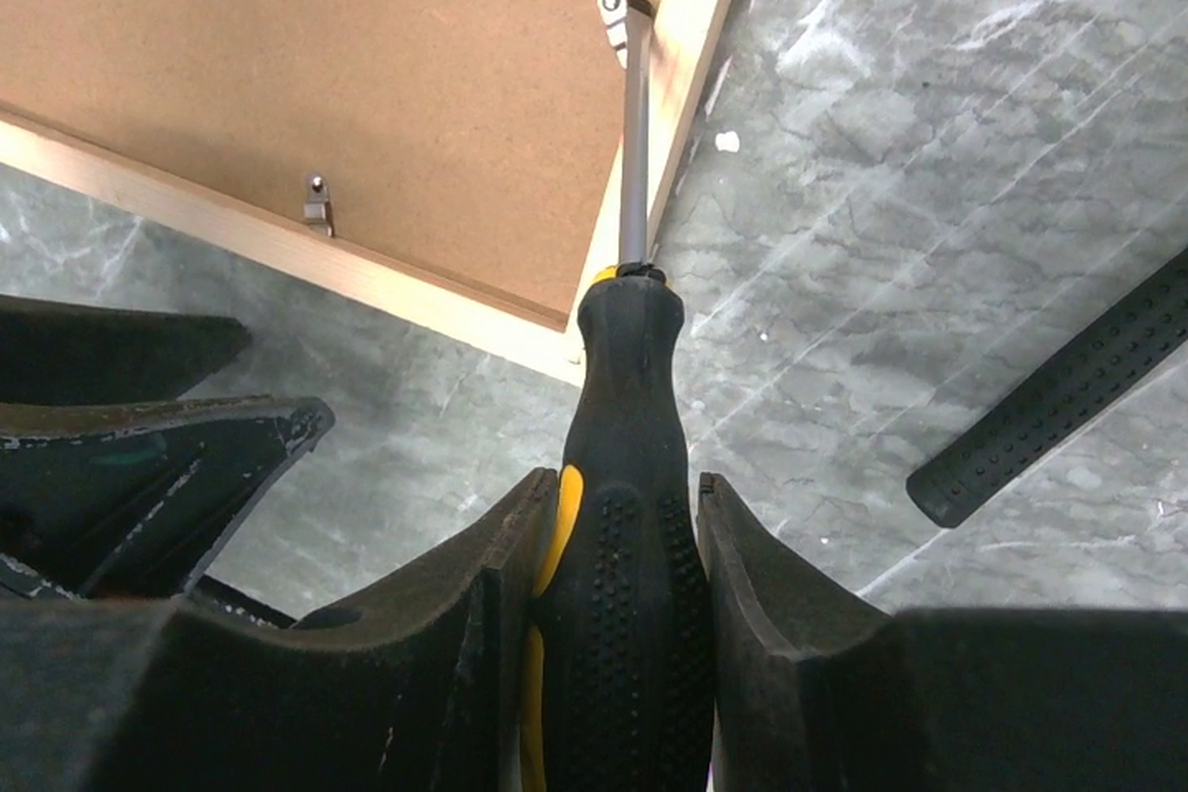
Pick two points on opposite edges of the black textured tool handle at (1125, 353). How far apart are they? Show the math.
True size ≈ 2.0 cm
Opposite edges: (1096, 318), (1144, 377)
Size in pixels = sqrt((1144 - 1096)^2 + (377 - 318)^2) = 76 px
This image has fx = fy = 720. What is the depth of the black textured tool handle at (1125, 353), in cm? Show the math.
Distance = focal length * true size / size in pixels = 720 * 2.0 / 76 = 18.9 cm
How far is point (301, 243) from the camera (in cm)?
23.1
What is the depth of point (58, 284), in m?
0.28
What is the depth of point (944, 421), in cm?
22.6
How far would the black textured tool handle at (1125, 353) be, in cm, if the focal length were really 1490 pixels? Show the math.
Distance = focal length * true size / size in pixels = 1490 * 2.0 / 76 = 39.2 cm
